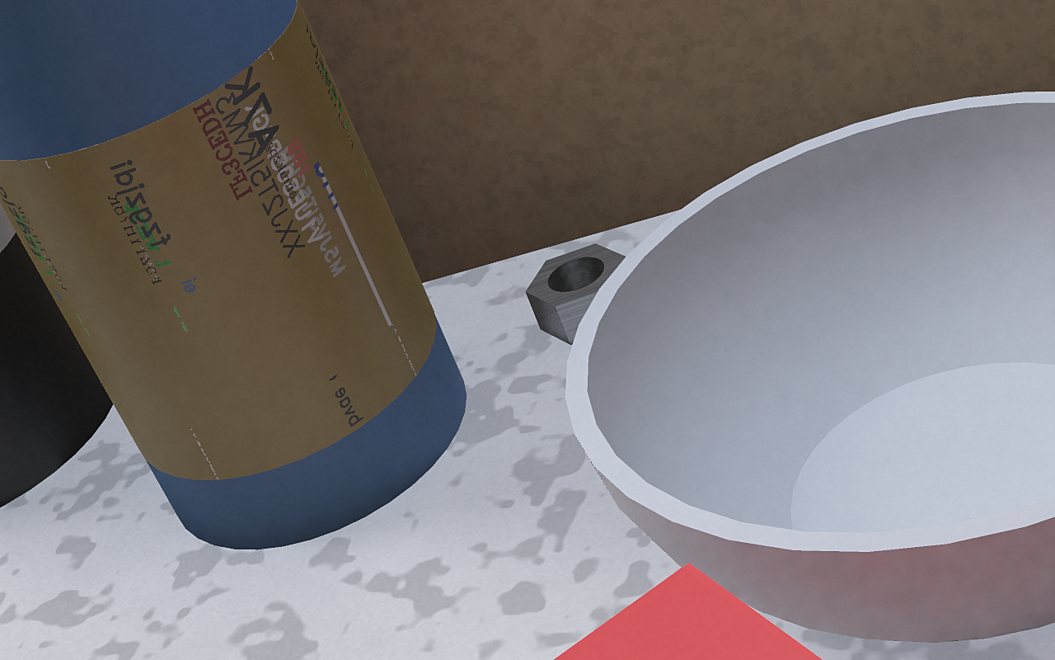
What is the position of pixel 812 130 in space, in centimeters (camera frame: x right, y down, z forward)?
(5.1, -3.6, 32.9)

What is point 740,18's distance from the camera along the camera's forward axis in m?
0.318

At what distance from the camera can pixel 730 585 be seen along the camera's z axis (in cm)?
21.3

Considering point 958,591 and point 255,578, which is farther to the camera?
point 255,578

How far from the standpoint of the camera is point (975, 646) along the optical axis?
0.744 ft

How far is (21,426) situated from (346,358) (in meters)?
0.081

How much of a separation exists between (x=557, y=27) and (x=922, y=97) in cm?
6.6

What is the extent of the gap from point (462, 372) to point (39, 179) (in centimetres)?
8.7

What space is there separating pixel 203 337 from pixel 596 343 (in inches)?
2.46

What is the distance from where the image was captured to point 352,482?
0.288 metres

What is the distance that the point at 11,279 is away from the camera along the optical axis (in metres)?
0.326

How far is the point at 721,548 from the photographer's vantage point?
0.674ft

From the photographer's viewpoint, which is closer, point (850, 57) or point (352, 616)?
point (352, 616)

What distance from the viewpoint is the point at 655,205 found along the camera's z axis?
338 mm

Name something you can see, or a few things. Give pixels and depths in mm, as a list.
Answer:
- nut [569,288]: 322 mm

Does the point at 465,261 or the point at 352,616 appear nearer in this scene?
the point at 352,616

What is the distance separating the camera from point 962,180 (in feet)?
0.877

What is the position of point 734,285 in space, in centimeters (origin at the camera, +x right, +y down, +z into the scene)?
(3.0, -0.6, 26.8)
